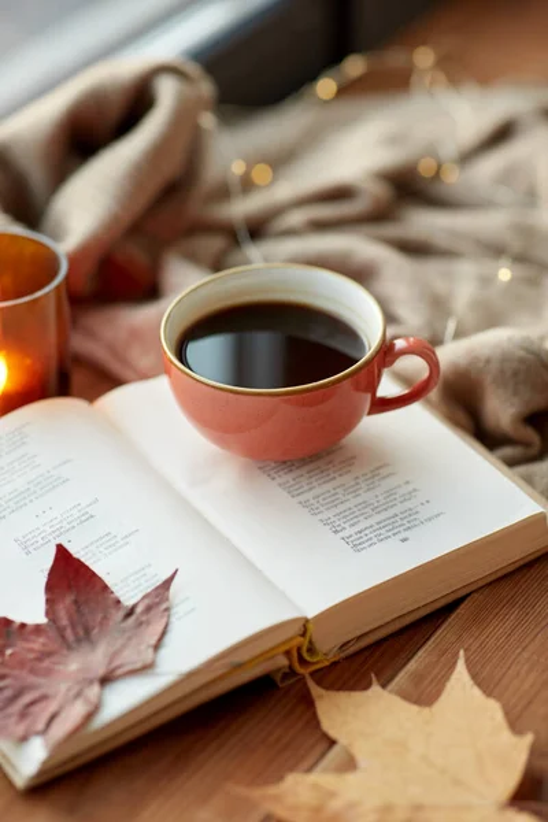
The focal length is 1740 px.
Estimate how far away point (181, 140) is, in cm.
89.7
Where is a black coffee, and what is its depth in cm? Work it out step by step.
Location: (270, 345)
Endpoints: (178, 347), (365, 344)
Size in the image = √((365 − 178)² + (347 − 344)²) = 187 px
True size ≈ 8.1 cm
Depth = focal length × true size ÷ size in the image = 1740 × 8.1 ÷ 187 = 75.4 cm
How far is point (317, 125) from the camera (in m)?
1.036
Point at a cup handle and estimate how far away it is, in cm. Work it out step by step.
Location: (418, 387)
Endpoints: (392, 410), (425, 340)
Size in the image = √((425 − 392)² + (410 − 340)²) = 77 px
True size ≈ 3.3 cm
Depth = focal length × true size ÷ size in the image = 1740 × 3.3 ÷ 77 = 74.6 cm
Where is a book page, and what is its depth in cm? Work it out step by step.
Location: (329, 493)
Endpoints: (103, 411), (539, 510)
Size in the image = √((539 − 103)² + (510 − 411)²) = 447 px
True size ≈ 18.8 cm
Depth = focal length × true size ÷ size in the image = 1740 × 18.8 ÷ 447 = 73.2 cm
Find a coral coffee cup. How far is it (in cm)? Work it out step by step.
Location: (299, 403)
Endpoints: (165, 362), (439, 367)
Size in the image = √((439 − 165)² + (367 − 362)²) = 274 px
True size ≈ 11.5 cm
Depth = focal length × true size ÷ size in the image = 1740 × 11.5 ÷ 274 = 73.0 cm
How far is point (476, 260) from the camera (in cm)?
91.3
